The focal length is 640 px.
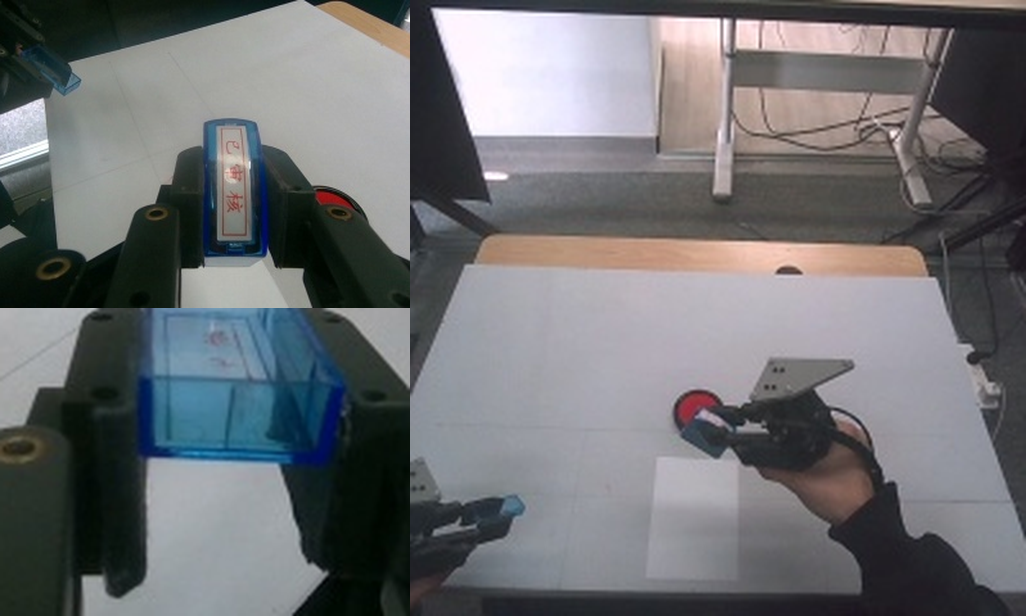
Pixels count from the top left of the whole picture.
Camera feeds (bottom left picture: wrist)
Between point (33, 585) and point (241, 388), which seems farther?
point (241, 388)

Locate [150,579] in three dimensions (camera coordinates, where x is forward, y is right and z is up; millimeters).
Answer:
(177, -15, -32)

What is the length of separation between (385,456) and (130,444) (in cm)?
3.6

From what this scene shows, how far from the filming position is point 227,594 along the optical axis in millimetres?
181

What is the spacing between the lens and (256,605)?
182 mm

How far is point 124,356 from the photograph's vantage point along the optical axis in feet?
0.32

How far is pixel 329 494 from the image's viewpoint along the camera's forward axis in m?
0.09

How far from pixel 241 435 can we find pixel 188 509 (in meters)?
0.10

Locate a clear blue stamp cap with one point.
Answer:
(230, 362)

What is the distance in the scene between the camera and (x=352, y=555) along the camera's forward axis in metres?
0.10

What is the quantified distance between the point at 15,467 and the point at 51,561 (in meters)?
0.02

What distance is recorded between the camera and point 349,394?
0.09m

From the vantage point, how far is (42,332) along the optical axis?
0.20m

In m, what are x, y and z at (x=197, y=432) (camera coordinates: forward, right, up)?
(0.091, -0.001, 0.004)

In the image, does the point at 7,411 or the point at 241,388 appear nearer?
the point at 241,388

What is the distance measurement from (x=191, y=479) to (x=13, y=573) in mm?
133

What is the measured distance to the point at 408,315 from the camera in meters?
0.24

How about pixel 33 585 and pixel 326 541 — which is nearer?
pixel 33 585
